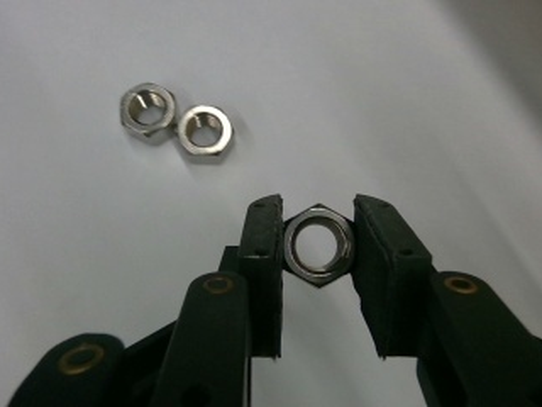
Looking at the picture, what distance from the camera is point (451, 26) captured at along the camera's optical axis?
174 millimetres

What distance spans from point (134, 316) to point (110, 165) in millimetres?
61

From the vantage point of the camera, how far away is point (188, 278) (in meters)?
0.145

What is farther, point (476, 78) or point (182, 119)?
point (476, 78)

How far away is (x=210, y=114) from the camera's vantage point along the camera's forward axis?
0.494 ft

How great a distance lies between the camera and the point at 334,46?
6.64 inches

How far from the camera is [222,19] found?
16.9 cm

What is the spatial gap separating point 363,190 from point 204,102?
78 mm

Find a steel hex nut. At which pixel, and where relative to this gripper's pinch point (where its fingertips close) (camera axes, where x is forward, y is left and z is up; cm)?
(319, 246), offset (3.3, -0.5, -1.1)

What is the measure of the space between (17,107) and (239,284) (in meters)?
0.141

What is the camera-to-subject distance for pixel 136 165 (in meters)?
0.153

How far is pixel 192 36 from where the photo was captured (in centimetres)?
16.6

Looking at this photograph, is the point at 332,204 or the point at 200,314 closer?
the point at 200,314

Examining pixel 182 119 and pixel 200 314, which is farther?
pixel 182 119

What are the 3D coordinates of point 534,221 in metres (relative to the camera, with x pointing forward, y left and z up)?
(0.156, -0.116, -0.008)

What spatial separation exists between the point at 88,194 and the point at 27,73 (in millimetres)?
60

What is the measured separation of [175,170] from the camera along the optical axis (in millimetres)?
153

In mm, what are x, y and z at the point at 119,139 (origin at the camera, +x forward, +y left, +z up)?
(155, 63, 26)
